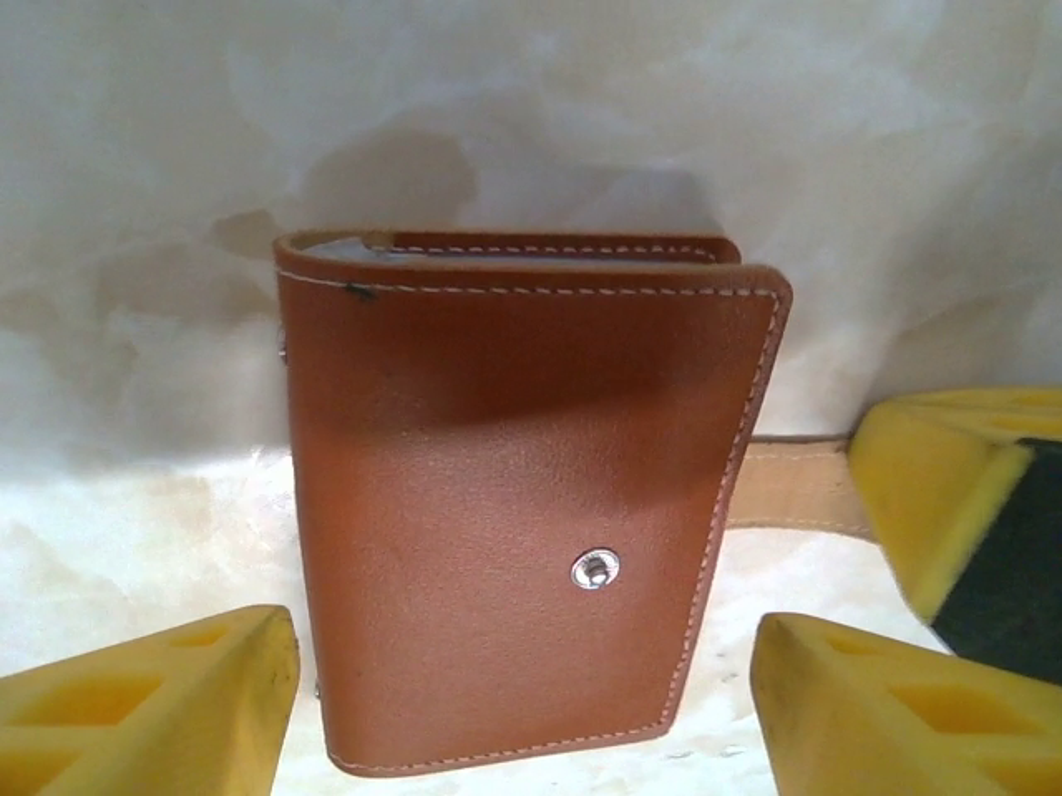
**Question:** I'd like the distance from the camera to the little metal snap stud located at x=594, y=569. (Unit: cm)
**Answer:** The camera is 11.2 cm from the little metal snap stud located at x=594, y=569.

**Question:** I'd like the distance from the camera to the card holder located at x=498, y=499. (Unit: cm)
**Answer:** The camera is 10.2 cm from the card holder located at x=498, y=499.

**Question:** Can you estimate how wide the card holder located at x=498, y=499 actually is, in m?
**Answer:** I'd put it at 0.072 m.

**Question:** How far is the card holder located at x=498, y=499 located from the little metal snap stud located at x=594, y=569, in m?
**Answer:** Best guess: 0.023 m.

